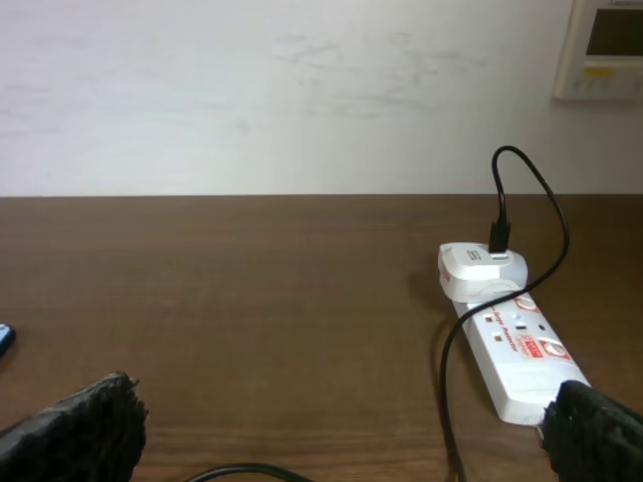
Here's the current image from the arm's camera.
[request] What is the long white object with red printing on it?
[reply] It is a power strip with sockets.
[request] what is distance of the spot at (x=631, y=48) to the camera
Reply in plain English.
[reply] I'd say 20.6 in.
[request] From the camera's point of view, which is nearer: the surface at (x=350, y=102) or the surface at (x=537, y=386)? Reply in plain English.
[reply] It's the surface at (x=537, y=386).
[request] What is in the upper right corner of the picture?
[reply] A white wall-mounted device with a dark display.
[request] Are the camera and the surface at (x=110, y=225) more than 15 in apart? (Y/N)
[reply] Y
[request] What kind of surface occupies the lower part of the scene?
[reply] It is a flat, dark brown surface with a wood-grain appearance.
